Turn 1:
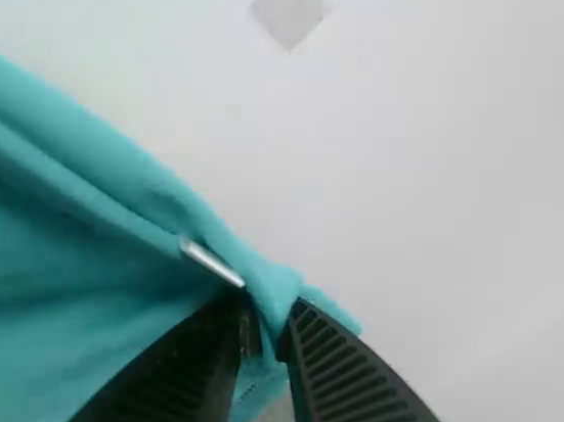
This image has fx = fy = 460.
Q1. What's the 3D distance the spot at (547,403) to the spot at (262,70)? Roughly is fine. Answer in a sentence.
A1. That's roughly 507 millimeters.

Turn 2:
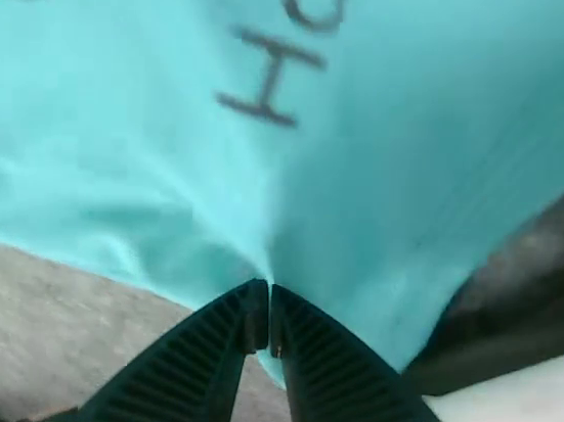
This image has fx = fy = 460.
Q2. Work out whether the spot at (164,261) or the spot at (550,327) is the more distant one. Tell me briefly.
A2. Looks like the spot at (164,261).

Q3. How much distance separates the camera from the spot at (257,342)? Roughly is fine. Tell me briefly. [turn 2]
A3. 120 millimeters from the camera.

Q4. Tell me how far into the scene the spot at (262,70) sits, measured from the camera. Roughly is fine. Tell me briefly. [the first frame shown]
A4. Approximately 495 millimeters.

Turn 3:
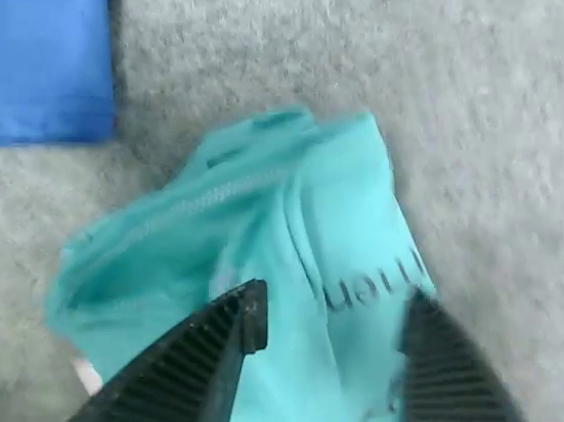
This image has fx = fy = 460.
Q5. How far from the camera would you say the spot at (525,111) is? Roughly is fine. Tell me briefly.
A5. Roughly 224 millimeters from the viewpoint.

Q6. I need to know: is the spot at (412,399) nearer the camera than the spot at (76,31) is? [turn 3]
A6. yes

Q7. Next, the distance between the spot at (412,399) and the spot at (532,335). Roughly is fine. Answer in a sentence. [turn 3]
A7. The distance is about 176 millimeters.

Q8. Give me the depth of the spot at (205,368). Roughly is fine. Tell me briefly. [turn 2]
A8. Roughly 96 millimeters.

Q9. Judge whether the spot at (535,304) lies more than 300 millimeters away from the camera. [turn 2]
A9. no

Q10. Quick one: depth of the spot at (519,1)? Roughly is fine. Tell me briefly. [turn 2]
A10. Depth: 95 millimeters.

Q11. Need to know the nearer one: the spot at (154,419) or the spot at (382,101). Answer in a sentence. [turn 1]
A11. It looks like the spot at (154,419) is nearer.

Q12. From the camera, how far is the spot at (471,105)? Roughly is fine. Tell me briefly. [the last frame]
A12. Roughly 221 millimeters.

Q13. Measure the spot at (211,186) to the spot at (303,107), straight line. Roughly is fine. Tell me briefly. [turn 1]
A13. Approximately 139 millimeters.

